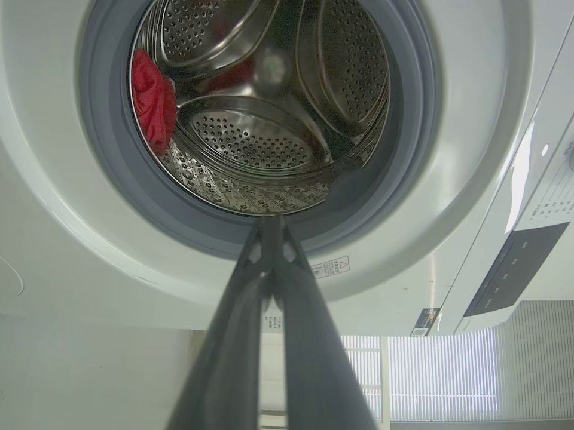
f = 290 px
far object pixel (81, 386) vs pixel (170, 205): Pixel (81, 386).
pixel (522, 235) depth estimate: 352 millimetres.
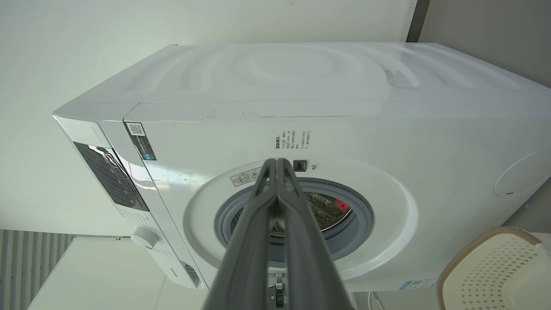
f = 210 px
far object pixel (335, 161) vs pixel (237, 14): Pixel (237, 14).
pixel (264, 56) depth estimate: 538 millimetres.
